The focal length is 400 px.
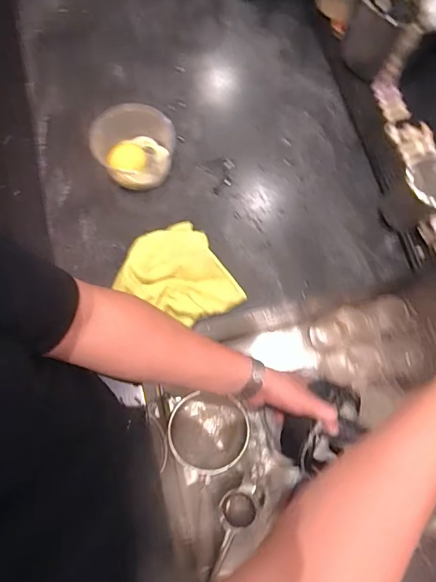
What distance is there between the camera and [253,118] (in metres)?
0.679

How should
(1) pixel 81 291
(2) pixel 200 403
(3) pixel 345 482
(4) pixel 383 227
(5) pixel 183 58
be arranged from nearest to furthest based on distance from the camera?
(3) pixel 345 482 < (1) pixel 81 291 < (4) pixel 383 227 < (5) pixel 183 58 < (2) pixel 200 403

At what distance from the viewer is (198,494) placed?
78.4 cm

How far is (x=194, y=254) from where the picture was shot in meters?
0.579

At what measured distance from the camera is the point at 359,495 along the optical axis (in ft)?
1.075

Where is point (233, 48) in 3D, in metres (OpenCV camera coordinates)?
(0.028, -0.436, 0.725)

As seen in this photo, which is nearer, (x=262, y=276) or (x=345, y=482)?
(x=345, y=482)

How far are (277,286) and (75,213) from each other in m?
0.322

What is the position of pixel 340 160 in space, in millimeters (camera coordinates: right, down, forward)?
(195, -207, 640)

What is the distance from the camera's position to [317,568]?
0.296 meters

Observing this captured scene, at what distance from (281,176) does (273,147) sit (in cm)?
5.1

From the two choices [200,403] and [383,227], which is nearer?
[383,227]

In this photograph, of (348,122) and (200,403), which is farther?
(200,403)

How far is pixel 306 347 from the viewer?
3.018 ft

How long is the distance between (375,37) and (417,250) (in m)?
0.356

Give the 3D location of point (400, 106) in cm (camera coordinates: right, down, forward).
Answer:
(30.8, -31.2, 68.1)

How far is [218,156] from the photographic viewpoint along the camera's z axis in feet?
2.129

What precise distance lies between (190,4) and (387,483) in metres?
0.826

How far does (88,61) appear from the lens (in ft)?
2.278

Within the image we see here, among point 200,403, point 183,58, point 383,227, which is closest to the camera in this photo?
point 383,227

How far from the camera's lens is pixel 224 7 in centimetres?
75.9

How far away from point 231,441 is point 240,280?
384 millimetres

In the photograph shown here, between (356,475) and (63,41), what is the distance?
79.2cm
